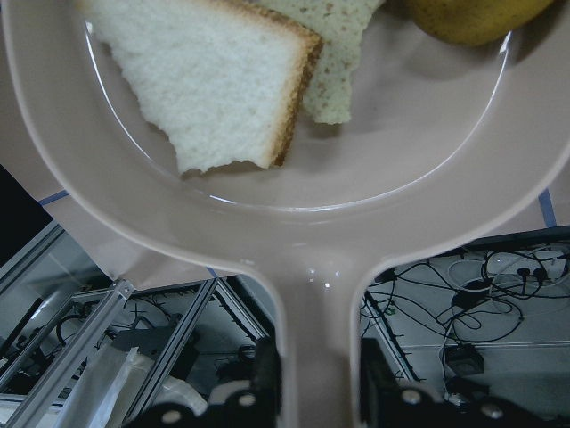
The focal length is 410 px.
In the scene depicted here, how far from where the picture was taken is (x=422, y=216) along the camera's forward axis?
18.4cm

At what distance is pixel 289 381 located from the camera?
5.36 inches

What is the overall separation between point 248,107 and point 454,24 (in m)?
0.094

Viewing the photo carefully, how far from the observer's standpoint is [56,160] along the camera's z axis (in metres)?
0.160

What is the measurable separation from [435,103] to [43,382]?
704 millimetres

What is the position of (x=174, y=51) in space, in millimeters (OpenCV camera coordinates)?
(-52, -76, 192)

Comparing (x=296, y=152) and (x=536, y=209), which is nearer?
(x=296, y=152)

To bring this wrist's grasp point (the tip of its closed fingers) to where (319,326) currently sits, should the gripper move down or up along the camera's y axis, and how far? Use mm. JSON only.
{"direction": "up", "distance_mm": 19}

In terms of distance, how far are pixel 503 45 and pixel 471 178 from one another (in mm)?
63

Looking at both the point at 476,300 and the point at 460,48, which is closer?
the point at 460,48

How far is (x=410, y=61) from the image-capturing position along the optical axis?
19.5 cm

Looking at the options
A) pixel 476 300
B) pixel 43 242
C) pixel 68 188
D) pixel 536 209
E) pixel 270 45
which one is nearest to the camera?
pixel 68 188

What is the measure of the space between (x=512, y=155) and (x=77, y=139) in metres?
0.185

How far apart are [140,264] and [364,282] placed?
0.651 metres

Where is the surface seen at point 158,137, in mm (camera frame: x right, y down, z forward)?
(-63, -39, 205)

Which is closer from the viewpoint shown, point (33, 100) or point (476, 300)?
point (33, 100)

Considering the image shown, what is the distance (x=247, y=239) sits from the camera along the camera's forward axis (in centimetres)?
18.6

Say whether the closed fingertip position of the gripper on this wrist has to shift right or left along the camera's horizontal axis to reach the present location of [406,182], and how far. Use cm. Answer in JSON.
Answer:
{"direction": "right", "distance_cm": 4.8}

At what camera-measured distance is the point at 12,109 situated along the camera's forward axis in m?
0.583

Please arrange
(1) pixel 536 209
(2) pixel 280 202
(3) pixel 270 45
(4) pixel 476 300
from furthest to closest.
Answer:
(4) pixel 476 300 > (1) pixel 536 209 > (2) pixel 280 202 > (3) pixel 270 45

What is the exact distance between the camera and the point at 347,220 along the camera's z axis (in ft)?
0.656

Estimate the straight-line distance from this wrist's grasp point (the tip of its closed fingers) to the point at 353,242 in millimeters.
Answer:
52

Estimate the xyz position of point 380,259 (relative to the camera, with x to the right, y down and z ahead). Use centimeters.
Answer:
(3.5, 1.7, 15.5)

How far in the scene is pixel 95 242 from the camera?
73.0 centimetres

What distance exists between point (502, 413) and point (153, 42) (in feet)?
0.637

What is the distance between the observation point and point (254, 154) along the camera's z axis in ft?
0.650

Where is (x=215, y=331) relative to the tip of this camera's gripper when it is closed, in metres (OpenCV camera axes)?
(-0.389, 0.554, 2.032)
